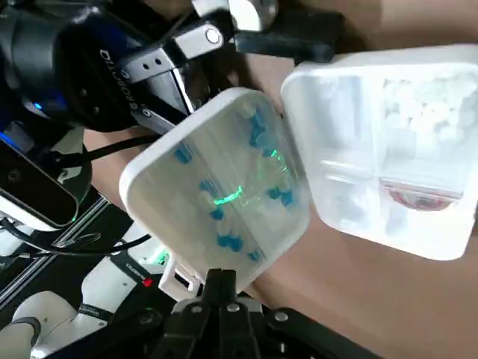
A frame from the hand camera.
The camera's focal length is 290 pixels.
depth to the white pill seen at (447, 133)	0.099 m
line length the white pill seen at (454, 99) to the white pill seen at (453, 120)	0.008 m
